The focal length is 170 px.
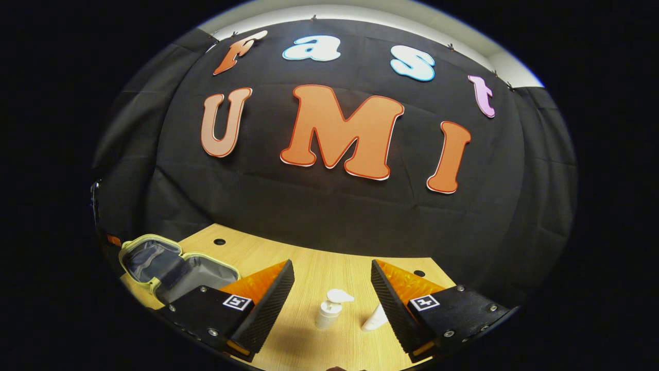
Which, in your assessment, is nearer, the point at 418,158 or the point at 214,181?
the point at 418,158

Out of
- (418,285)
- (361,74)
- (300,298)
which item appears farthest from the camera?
(361,74)

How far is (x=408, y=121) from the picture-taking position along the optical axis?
1.491ft

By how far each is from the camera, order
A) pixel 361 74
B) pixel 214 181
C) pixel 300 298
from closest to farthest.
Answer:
pixel 300 298, pixel 361 74, pixel 214 181

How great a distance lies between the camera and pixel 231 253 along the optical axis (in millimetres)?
504

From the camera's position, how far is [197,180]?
22.79 inches

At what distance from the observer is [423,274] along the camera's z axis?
20.50 inches

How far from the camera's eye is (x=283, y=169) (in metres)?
0.54

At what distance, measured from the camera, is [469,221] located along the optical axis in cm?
54.9

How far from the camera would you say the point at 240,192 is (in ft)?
1.91

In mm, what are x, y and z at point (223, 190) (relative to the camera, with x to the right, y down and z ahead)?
(-446, 1, 586)

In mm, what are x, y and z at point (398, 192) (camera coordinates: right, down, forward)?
(235, 7, 536)

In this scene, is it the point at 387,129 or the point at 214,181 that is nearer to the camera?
the point at 387,129

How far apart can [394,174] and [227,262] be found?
0.68 m

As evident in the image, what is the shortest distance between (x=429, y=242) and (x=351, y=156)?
54.1 cm

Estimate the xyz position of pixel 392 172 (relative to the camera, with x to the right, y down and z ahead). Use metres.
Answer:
(0.202, -0.068, 0.513)

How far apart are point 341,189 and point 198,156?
64.2 centimetres

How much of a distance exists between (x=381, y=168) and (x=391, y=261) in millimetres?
454

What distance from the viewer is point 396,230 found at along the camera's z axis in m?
0.59

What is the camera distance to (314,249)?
0.66m

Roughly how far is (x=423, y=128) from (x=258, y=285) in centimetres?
60.6

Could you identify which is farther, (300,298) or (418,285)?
(300,298)

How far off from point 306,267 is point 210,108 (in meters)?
0.83
